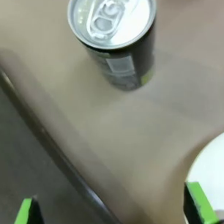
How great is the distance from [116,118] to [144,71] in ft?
0.181

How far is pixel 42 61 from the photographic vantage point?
255 millimetres

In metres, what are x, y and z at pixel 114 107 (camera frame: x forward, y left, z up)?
(0.249, -0.002, 0.004)

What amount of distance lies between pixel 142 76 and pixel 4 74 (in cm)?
13.1

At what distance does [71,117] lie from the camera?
0.247 m

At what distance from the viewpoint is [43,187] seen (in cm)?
23.4

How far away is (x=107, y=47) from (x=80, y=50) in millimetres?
105

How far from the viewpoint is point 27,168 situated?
236 mm

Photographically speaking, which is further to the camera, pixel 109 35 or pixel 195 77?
pixel 195 77

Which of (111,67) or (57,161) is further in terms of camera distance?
(57,161)

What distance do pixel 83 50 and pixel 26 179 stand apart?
136 millimetres

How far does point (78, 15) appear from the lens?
0.161 metres

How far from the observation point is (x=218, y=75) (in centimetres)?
25.6

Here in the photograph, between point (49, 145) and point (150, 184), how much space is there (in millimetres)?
100

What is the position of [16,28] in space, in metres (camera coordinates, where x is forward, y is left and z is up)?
(0.259, 0.101, 0.088)

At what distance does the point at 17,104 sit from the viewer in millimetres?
241

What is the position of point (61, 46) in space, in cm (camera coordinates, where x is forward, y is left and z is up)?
(25.7, 5.0, 6.6)

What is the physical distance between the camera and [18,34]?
0.848 feet

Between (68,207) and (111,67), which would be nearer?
(111,67)

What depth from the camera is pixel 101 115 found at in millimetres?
248

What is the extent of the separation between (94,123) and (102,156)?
32 mm
